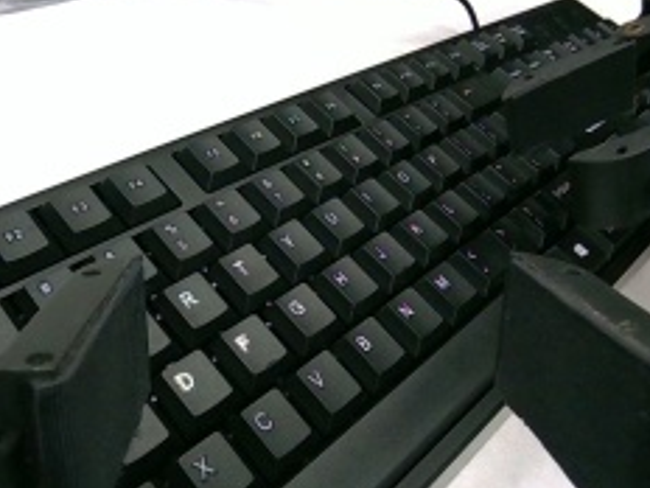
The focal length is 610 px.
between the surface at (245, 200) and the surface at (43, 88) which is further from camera I'd go with the surface at (43, 88).
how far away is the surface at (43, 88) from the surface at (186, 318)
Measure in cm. Close to 12.6 centimetres.
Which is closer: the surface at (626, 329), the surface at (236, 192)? The surface at (626, 329) sits closer.
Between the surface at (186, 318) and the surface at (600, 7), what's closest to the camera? The surface at (186, 318), I think.
